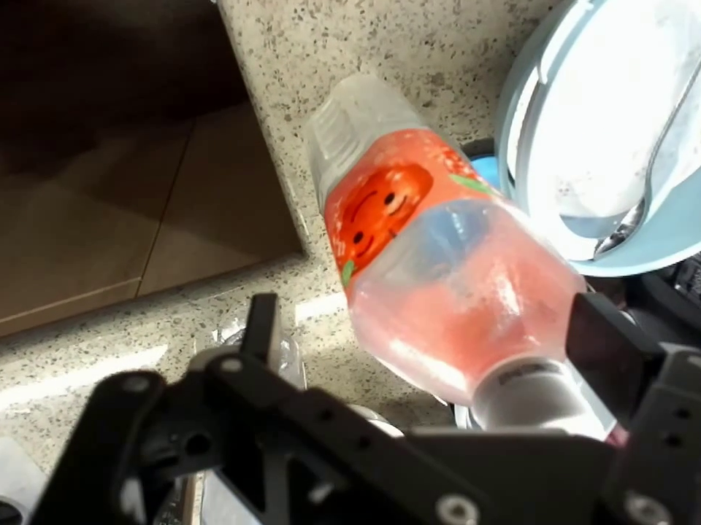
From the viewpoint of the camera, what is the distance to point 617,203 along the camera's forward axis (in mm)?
412

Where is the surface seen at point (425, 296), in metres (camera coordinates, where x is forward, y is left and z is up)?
(0.194, -0.027, -0.012)

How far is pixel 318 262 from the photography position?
0.468 meters

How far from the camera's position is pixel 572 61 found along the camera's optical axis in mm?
300

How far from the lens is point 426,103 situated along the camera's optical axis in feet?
1.351

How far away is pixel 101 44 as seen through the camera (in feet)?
3.635

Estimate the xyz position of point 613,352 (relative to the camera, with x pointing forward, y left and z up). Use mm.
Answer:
(140, -67, -23)

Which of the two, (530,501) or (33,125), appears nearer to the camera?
(530,501)

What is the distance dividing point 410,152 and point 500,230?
6.4 cm

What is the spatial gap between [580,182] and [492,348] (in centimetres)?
29.4

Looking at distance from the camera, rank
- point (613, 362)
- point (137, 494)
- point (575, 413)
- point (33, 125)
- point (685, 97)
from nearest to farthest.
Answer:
point (137, 494), point (613, 362), point (575, 413), point (685, 97), point (33, 125)

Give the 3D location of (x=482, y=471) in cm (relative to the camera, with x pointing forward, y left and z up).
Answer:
(8.9, -2.2, -3.4)

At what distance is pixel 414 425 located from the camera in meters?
0.586

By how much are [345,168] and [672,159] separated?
0.277 m

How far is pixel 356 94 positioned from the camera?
1.171 ft

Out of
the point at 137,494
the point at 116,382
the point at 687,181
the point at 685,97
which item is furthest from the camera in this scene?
the point at 687,181

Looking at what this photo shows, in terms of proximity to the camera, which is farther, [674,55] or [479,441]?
[674,55]

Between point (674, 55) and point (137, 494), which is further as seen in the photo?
point (674, 55)

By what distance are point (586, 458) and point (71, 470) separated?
0.085 meters

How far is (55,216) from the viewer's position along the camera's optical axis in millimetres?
816

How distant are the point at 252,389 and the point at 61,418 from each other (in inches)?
19.38

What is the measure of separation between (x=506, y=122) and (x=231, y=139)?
683mm

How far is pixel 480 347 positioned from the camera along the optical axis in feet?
0.610
